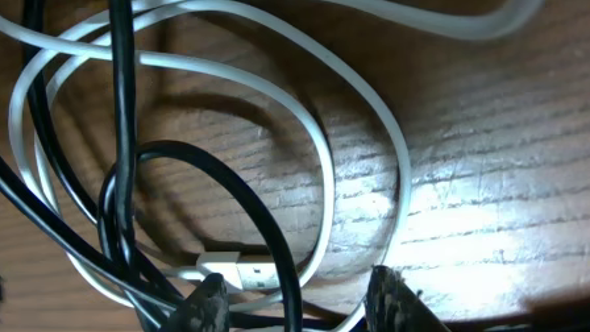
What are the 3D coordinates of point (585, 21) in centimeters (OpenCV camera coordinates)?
(6.0, -3.0, 8.8)

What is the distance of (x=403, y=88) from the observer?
0.102 meters

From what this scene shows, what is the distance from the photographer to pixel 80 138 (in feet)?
0.426

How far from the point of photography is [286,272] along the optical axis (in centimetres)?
11.0

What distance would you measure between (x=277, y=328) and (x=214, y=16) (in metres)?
0.097

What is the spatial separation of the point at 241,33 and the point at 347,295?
84mm

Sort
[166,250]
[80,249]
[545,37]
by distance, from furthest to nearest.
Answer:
[166,250], [80,249], [545,37]

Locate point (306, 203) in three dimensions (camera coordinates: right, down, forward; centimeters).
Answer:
(0.3, 1.1, 12.2)

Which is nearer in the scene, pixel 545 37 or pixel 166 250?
pixel 545 37

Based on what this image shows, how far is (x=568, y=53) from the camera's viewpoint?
91 millimetres

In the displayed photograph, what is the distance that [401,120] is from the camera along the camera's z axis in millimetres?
106

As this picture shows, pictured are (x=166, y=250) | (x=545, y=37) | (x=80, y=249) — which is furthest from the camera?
(x=166, y=250)

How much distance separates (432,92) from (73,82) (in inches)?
3.90

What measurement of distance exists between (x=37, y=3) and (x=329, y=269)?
0.361 ft

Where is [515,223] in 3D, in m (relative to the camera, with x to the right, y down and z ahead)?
(0.057, 0.015, 0.111)

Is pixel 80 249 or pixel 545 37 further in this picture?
pixel 80 249

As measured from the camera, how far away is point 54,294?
16.6 centimetres

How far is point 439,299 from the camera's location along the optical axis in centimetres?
12.7

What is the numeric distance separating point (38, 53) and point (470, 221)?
121 mm

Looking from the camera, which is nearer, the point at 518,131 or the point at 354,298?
the point at 518,131

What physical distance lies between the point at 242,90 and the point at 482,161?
63mm

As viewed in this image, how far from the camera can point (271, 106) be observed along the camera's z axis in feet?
0.365

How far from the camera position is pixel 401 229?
0.390 feet
